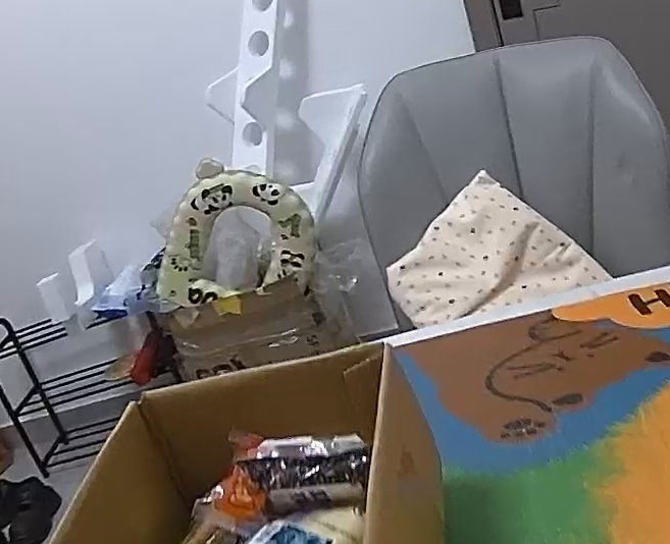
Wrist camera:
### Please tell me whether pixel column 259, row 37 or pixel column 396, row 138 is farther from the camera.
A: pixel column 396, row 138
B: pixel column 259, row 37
B

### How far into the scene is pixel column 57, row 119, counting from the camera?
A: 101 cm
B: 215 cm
B

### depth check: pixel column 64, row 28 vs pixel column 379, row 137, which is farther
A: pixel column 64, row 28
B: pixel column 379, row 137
A

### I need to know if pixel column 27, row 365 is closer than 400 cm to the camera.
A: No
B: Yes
B

